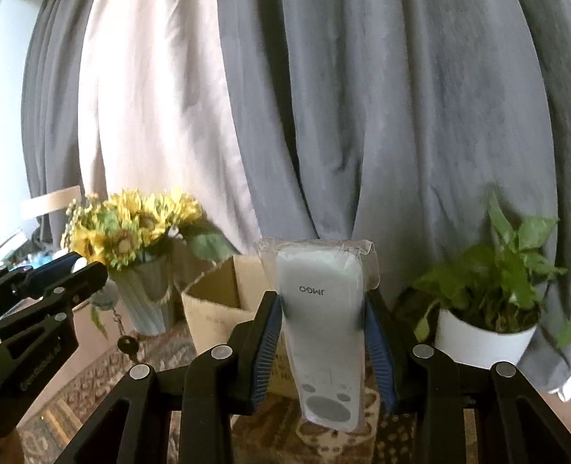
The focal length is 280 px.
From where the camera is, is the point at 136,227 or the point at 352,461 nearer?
the point at 352,461

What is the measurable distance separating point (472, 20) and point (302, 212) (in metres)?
0.390

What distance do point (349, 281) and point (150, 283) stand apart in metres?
0.432

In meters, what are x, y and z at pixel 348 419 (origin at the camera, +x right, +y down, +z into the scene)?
(0.032, 0.106, 0.132)

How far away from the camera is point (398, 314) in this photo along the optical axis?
0.461 meters

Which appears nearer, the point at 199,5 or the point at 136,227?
the point at 136,227

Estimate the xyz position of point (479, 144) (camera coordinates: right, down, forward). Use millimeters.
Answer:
(248, -114, 291)

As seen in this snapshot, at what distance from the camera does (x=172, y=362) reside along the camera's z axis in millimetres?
421

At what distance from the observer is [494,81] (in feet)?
0.785

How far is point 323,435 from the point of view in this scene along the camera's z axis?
0.286 metres

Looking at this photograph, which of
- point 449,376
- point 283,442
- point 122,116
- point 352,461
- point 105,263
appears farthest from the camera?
point 122,116

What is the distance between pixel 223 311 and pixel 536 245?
1.270 ft

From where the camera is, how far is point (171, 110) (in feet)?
1.562

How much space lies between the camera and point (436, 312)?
32.2cm

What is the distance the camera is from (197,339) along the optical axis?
14.66 inches

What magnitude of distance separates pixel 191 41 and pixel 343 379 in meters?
0.591

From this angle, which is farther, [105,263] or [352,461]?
[105,263]

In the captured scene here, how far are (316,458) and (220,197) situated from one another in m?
0.452

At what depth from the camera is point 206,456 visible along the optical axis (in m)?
0.043

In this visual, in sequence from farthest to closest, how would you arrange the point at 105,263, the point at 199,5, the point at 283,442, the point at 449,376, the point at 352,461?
the point at 199,5 > the point at 105,263 > the point at 283,442 > the point at 352,461 > the point at 449,376

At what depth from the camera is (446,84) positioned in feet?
1.074

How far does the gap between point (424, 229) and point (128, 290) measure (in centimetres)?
51.4

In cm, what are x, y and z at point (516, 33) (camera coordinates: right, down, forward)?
(27.2, -24.6, 19.2)
